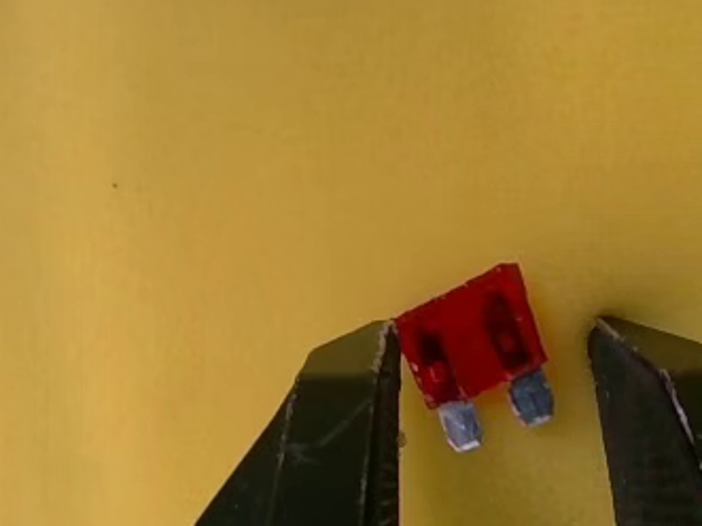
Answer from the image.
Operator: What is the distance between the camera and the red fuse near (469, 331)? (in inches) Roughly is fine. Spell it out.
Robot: Four inches.
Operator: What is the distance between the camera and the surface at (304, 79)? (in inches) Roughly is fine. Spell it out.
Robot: Five inches.
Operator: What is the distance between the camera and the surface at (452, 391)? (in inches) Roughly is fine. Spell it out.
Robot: Four inches.
